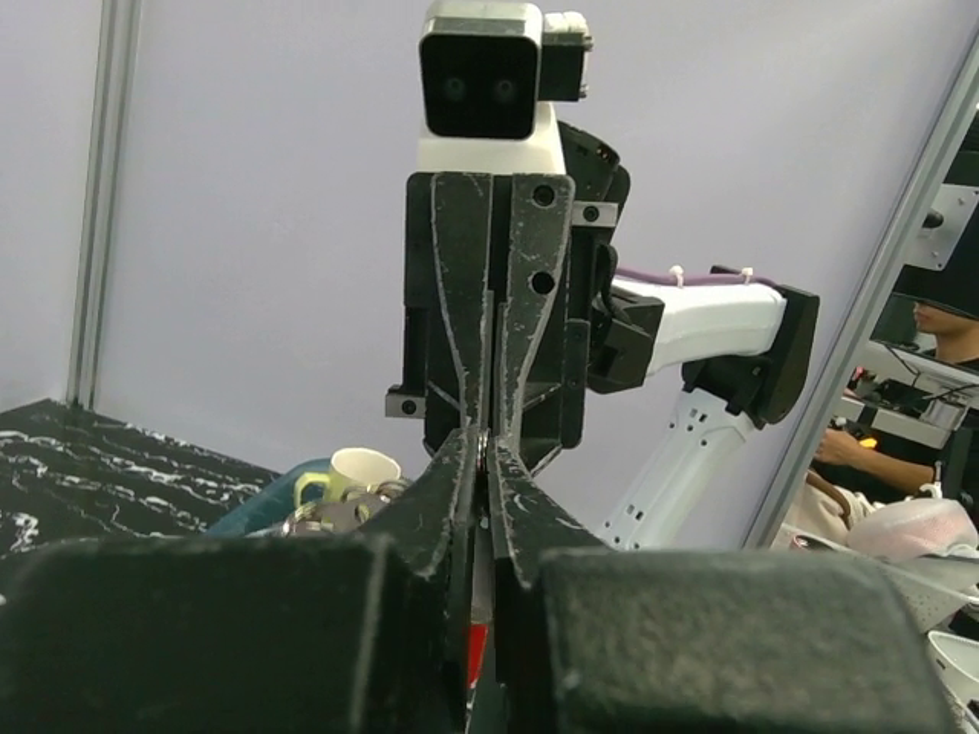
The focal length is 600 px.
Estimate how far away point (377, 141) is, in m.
0.78
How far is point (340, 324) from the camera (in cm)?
84.6
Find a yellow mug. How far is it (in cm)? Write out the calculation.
Pixel: (355, 467)
Edges: (293, 491), (391, 458)
Size in the image = √((391 − 293)² + (491 − 458)²) = 103 px
Physical size ≈ 11.8 cm
Depth = focal length × physical size ÷ size in the image = 600 × 11.8 ÷ 103 = 68.7 cm
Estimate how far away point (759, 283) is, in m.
0.49
